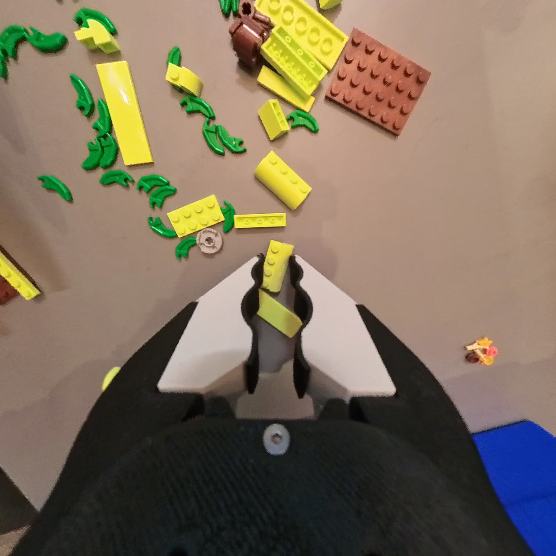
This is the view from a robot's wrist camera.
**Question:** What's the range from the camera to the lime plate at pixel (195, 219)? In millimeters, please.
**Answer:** 145 millimeters

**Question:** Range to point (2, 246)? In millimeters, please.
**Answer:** 151 millimeters

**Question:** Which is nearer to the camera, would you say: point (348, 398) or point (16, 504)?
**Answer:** point (348, 398)

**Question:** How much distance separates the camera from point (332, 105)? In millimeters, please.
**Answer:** 132 millimeters

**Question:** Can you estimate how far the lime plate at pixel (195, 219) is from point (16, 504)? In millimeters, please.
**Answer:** 375 millimeters

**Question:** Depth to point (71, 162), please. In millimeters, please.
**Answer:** 138 millimeters

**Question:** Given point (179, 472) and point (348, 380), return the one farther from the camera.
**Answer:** point (348, 380)

